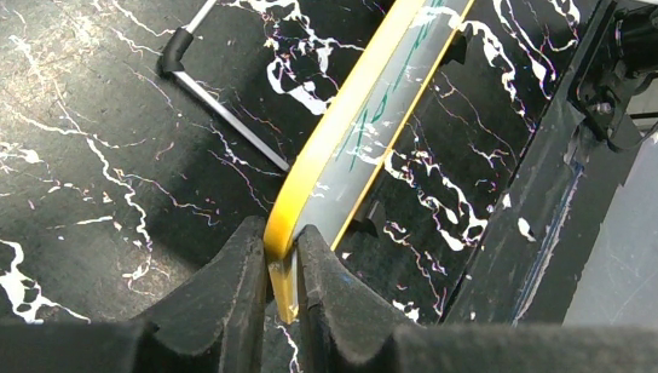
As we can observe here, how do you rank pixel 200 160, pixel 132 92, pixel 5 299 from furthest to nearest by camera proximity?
pixel 200 160, pixel 132 92, pixel 5 299

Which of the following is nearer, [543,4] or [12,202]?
[12,202]

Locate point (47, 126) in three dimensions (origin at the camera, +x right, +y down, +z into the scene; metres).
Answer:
(-0.141, -0.030, 0.250)

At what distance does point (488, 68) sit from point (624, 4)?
198mm

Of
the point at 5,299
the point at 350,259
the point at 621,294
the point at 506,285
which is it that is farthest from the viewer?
the point at 621,294

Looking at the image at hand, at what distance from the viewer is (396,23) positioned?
0.122 m

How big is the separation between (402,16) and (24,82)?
20.7 centimetres

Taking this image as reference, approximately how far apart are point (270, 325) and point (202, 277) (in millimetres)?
227

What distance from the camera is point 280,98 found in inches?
12.70

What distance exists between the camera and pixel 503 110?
437 mm

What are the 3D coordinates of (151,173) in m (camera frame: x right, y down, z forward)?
(-0.097, -0.007, 0.278)

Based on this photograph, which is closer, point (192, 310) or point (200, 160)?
point (192, 310)

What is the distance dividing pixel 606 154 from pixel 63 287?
479mm

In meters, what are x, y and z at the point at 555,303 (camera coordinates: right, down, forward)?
(0.193, 0.099, 0.465)

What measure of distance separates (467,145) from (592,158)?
16.3 centimetres

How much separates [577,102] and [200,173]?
1.177 feet

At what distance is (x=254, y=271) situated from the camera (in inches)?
4.27

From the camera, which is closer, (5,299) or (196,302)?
(196,302)

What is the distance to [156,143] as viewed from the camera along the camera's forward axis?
0.919 ft

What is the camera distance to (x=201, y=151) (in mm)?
294

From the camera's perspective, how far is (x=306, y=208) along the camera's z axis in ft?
0.382

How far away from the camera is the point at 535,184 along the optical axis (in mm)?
457

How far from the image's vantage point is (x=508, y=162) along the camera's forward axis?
43.8 centimetres
